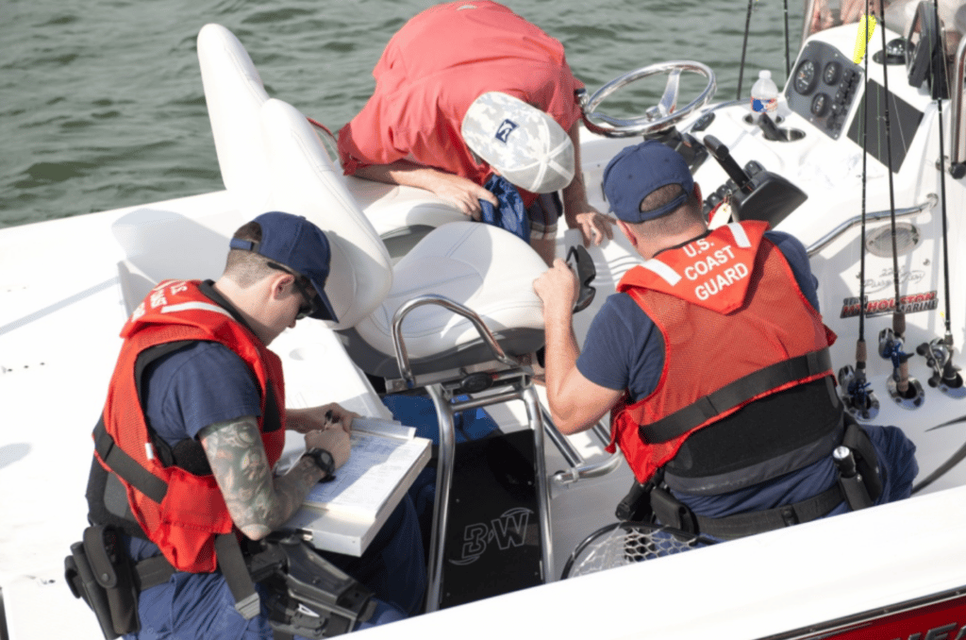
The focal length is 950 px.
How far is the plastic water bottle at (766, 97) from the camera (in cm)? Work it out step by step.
Edges: (765, 69), (763, 112)
Physical size ≈ 14.8 cm
Size in pixels = sqrt((765 - 763)^2 + (112 - 69)^2) = 43 px
Distance from the camera = focal length * physical size / size in pixels = 950 * 14.8 / 43 = 327.0 cm
